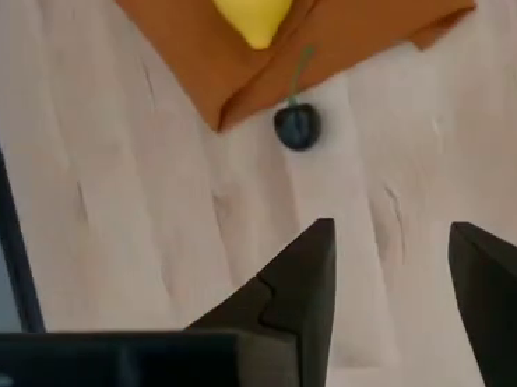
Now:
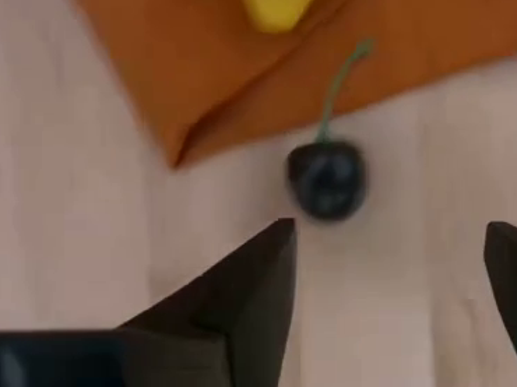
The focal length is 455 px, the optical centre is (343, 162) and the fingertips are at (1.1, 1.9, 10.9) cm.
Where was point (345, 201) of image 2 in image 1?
[308, 138]
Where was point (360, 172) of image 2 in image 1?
[314, 121]
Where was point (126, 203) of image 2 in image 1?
[193, 156]
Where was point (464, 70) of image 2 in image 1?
[367, 57]
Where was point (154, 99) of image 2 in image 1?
[201, 94]
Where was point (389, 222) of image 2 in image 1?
[336, 148]
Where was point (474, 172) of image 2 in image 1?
[382, 114]
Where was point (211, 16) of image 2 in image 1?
[225, 44]
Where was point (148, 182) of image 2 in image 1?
[204, 141]
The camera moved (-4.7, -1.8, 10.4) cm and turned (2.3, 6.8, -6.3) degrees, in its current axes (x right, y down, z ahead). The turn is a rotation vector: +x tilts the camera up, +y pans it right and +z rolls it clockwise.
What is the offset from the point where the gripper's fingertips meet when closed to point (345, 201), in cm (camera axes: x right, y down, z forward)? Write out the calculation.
Match in image 1: (308, 138)
Lens distortion: small
Corrected for the turn = (308, 138) rotated by (-2.3, -6.8, 6.3) degrees = (255, 149)
Parallax in x = 255 - 345 = -90 px
Pixels from centre = 255 - 343 = -88 px
Depth = (focal length * move right - pixels from centre * move ahead) / parallax = (455 * (-4.7) - (-88) * 10.4) / (-90) = (-2138.5 - (-915.2)) / (-90) = -1223.3 / (-90) = 13.6 cm
Right of the camera = (x - centre x) * depth / focal length = (345 - 343) * 13.6 / 455 = 0.1 cm
Down from the camera = (y - centre y) * depth / focal length = (201 - 162) * 13.6 / 455 = 1.2 cm
Offset = (right, down, depth) - fingertips = (0.1, 1.2, 13.6) - (1.1, 1.9, 10.9) = (-1.0, -0.7, 2.7) cm
If I closed now, would that point be between the fingertips? no
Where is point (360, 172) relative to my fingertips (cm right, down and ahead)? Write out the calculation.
Match in image 1: (314, 121)
Lens distortion: small
Corrected for the turn = (314, 121) rotated by (-2.3, -6.8, 6.3) degrees = (263, 133)
Parallax in x = 263 - 360 = -97 px
Pixels from centre = 263 - 343 = -80 px
Depth = (focal length * move right - pixels from centre * move ahead) / parallax = (455 * (-4.7) - (-80) * 10.4) / (-97) = (-2138.5 - (-832)) / (-97) = -1306.5 / (-97) = 13.5 cm
Right of the camera = (x - centre x) * depth / focal length = (360 - 343) * 13.5 / 455 = 0.5 cm
Down from the camera = (y - centre y) * depth / focal length = (172 - 162) * 13.5 / 455 = 0.3 cm
Offset = (right, down, depth) - fingertips = (0.5, 0.3, 13.5) - (1.1, 1.9, 10.9) = (-0.6, -1.6, 2.6) cm
If I closed now, would that point be between the fingertips? no
